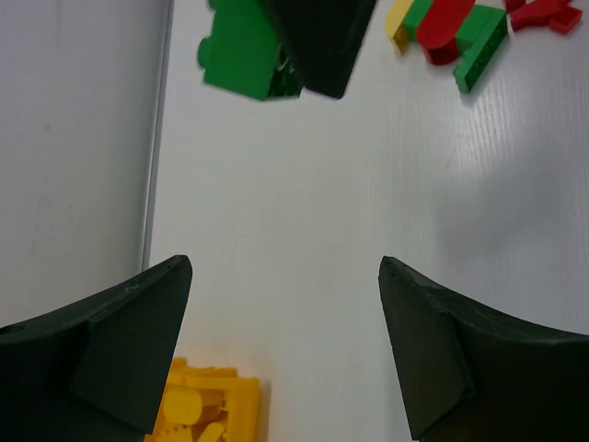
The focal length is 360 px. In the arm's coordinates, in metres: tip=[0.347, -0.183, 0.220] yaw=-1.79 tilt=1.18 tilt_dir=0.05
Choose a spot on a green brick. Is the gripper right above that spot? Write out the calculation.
Green brick: pixel (242, 59)
Going straight down, the gripper lands at: (420, 285)
Offset right in the picture ≈ 0.026 m (measured in the arm's xy plane; from this camera angle, the point appears left of the landing spot)
Offset up in the picture ≈ 0.051 m
Picture right, in the arm's axes = (cos(yaw), sin(yaw)) = (cos(-1.79), sin(-1.79)) = (-0.217, -0.976)
Picture up, in the arm's axes = (-sin(yaw), cos(yaw)) = (0.976, -0.217)
Move = offset right * picture right + offset up * picture up = 0.026 * (-0.217, -0.976) + 0.051 * (0.976, -0.217) = (0.044, -0.036) m
New position = tip + move = (0.347, -0.183) + (0.044, -0.036) = (0.391, -0.219) m
Distance to move = sqrt(0.044^2 + (-0.036)^2) = 0.057 m
Lined up (within 0.02 m)? 0.057 >= 0.02, so no
